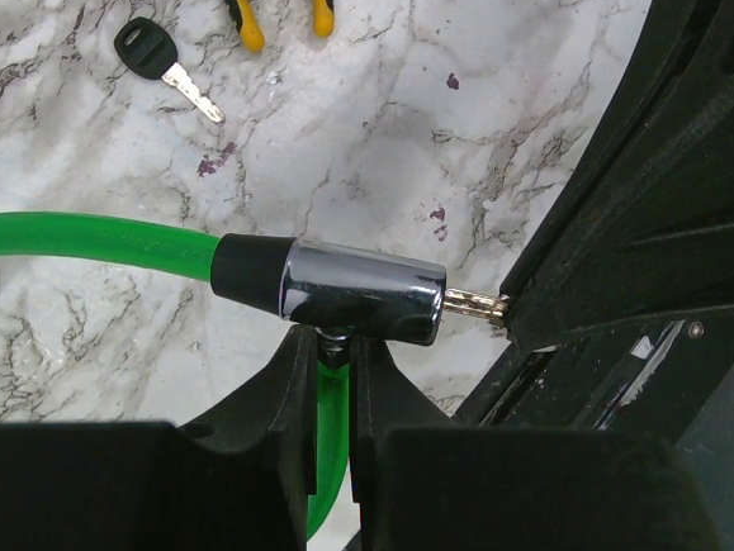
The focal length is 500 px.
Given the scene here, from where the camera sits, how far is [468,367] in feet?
1.035

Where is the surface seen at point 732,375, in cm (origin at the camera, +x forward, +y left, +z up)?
(36.7, -27.0, -7.4)

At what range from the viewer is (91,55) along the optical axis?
247mm

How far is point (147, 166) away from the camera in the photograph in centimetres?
25.8

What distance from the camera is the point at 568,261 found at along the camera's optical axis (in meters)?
0.121

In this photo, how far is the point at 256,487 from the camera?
0.049 m

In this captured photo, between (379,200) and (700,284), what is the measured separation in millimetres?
191

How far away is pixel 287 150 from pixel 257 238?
0.161 metres

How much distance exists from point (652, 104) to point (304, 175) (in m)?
0.196

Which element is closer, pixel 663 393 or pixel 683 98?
pixel 683 98

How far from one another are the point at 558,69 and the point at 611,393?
0.722 ft

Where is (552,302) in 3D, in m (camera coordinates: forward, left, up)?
(0.127, -0.047, -0.007)

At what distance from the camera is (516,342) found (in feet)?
0.447

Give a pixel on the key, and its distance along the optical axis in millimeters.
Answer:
(148,51), 249 millimeters

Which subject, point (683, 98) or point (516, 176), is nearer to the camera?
point (683, 98)

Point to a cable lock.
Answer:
(358, 291)

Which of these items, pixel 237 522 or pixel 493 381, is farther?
pixel 493 381

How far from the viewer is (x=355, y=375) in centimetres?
10.4

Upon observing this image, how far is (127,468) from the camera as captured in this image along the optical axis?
3.2 centimetres
